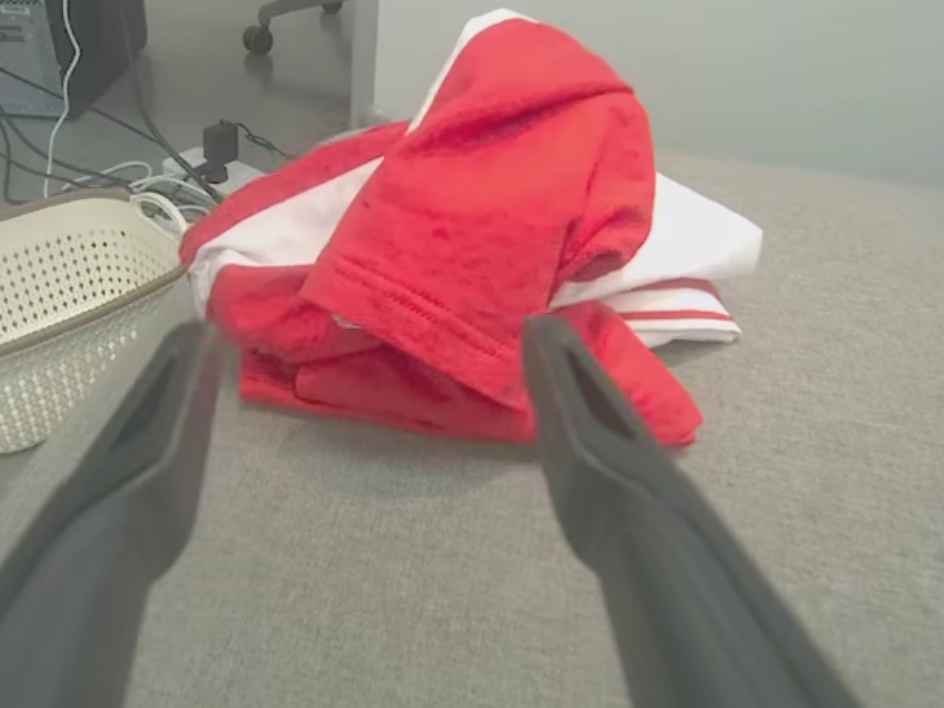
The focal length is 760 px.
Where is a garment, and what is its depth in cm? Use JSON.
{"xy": [477, 236], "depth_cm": 24.0}
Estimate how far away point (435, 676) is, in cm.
22.4
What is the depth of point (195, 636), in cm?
23.4
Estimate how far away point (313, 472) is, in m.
0.280
